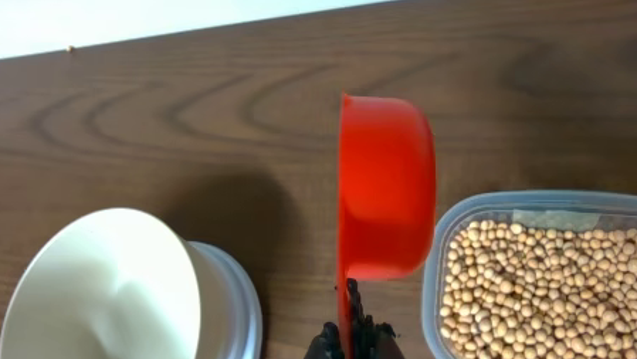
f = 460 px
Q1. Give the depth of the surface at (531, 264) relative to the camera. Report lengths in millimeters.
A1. The camera is 273 millimeters from the surface at (531, 264).

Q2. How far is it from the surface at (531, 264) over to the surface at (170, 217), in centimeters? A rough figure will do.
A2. 32 centimeters or so.

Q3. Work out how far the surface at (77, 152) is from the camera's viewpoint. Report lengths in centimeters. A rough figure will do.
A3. 52 centimeters or so.

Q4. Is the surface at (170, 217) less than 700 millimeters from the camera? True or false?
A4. True

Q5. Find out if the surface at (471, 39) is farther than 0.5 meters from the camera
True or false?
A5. False

